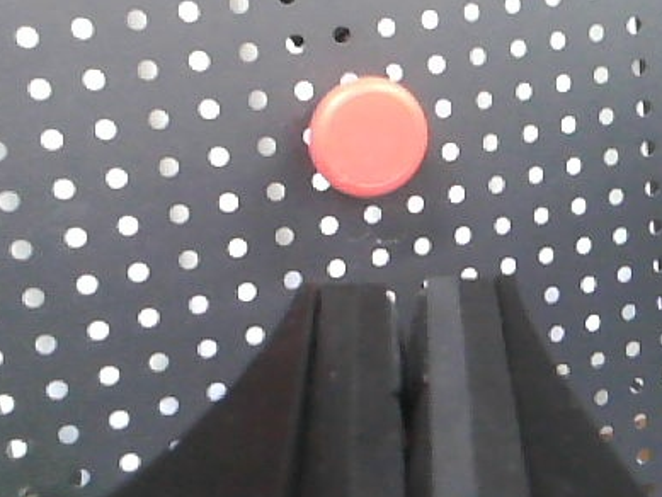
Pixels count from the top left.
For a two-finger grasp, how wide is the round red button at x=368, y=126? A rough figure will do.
38 mm
